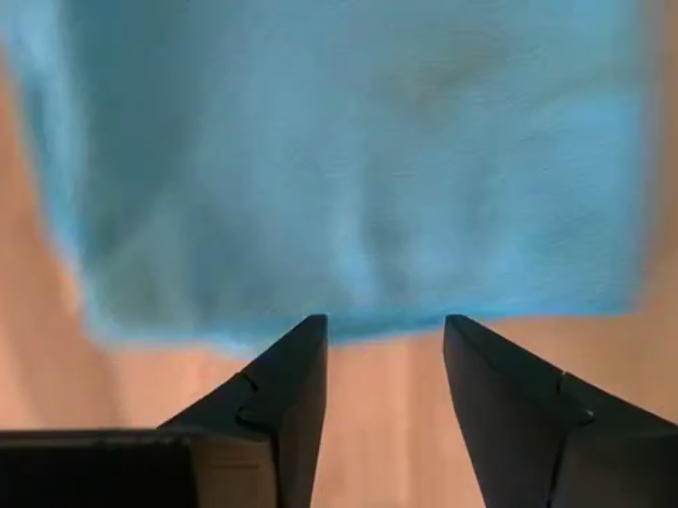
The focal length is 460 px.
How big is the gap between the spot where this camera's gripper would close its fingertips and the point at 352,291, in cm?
6.7

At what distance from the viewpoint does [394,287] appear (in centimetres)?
17.3

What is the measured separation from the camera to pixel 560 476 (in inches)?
2.32

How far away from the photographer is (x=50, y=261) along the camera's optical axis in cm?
18.0

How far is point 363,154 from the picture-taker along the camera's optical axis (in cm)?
16.1

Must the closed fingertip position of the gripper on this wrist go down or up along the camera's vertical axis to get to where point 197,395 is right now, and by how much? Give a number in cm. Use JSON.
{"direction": "down", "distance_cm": 3.9}

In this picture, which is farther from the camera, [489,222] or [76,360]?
[76,360]

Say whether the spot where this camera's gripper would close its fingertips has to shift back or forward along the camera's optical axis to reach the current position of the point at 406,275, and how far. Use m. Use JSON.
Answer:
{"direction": "forward", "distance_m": 0.063}

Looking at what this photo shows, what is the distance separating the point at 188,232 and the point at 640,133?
162 mm

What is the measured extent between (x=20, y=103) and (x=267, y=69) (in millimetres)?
90

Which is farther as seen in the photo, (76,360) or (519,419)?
(76,360)

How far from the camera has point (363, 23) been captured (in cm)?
14.8

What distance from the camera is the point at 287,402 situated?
2.54 inches

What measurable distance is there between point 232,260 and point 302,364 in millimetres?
106

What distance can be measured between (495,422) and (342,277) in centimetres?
10.2

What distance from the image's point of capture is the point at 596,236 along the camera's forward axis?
16.0 cm

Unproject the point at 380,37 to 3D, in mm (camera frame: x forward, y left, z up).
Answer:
(149, -14, 71)

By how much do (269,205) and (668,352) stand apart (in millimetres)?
160

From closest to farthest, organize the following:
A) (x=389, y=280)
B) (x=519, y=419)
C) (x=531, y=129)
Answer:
(x=519, y=419)
(x=531, y=129)
(x=389, y=280)

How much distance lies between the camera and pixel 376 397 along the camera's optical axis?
185mm

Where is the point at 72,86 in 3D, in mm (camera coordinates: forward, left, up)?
(161, 93, 58)

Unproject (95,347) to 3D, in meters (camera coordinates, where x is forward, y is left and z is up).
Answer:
(0.189, 0.100, -0.039)

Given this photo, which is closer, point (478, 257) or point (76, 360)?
point (478, 257)

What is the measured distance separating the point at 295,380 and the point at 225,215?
0.11 meters

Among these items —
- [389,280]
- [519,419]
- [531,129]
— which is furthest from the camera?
[389,280]

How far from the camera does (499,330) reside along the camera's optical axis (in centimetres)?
17.2

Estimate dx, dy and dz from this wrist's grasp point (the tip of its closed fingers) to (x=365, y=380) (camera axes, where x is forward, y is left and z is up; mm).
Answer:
(75, 2, -31)
